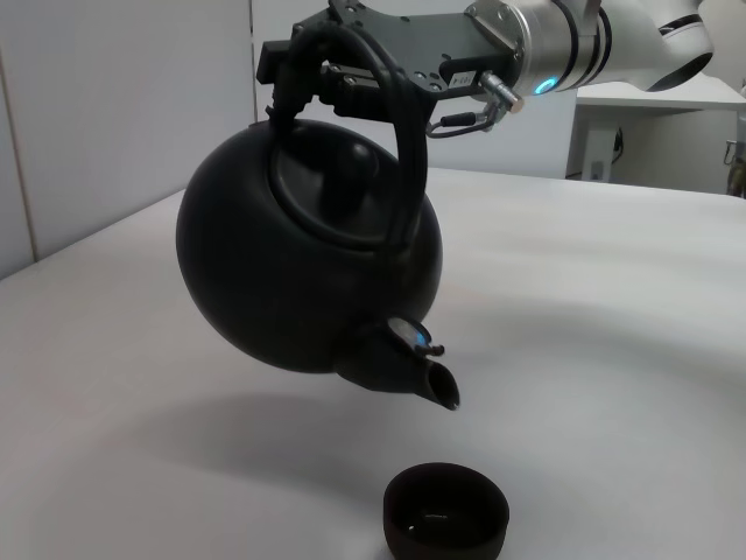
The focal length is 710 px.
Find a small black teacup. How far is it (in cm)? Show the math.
Location: (445, 511)
Opposite edges: (384, 511), (508, 511)
Apparent span = 508 − 384 = 124 px
Physical span ≈ 5.1 cm
Distance from the camera = focal length × physical span ÷ apparent span = 710 × 5.1 ÷ 124 = 29.2 cm
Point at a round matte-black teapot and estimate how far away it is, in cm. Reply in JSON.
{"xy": [309, 263], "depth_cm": 28.1}
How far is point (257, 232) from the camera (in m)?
0.285
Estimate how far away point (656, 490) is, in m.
0.345
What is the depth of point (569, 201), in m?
0.766
